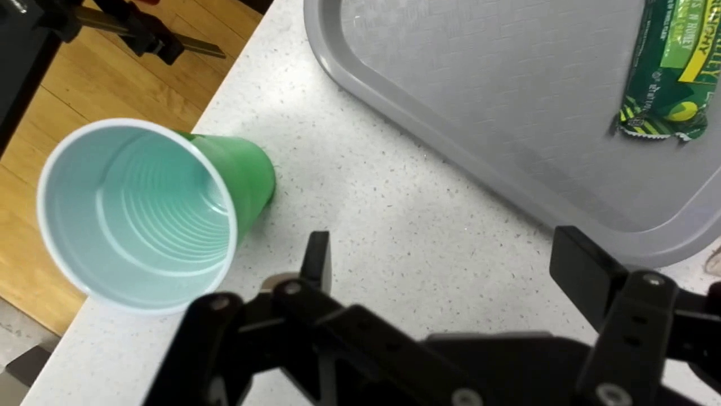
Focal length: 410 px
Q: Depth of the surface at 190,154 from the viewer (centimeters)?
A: ~27.9 cm
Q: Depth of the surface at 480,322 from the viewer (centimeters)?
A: ~30.9 cm
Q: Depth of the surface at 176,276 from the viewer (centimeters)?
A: ~22.3 cm
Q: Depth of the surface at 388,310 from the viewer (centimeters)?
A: ~31.3 cm
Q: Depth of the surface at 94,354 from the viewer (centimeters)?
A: ~34.7 cm
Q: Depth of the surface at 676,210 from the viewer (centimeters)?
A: ~27.4 cm
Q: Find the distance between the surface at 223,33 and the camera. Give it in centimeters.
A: ~111.1 cm
